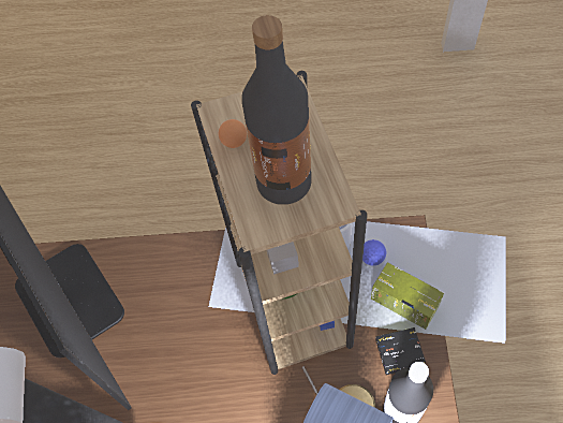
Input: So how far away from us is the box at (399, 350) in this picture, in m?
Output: 1.40 metres
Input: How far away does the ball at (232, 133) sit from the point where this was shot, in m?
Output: 0.95 metres
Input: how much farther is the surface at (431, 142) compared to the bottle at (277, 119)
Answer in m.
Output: 1.71 metres
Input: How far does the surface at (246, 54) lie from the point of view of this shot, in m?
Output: 2.72 metres
